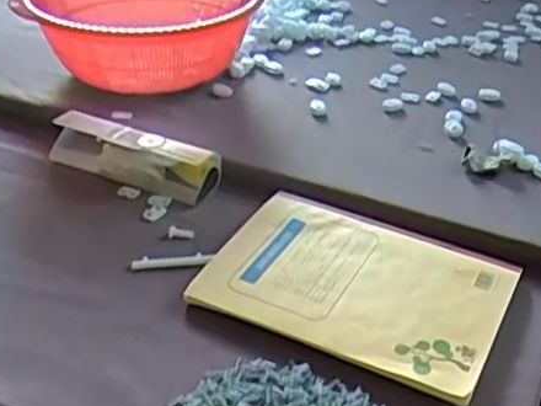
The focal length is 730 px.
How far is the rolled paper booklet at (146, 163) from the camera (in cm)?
63.2
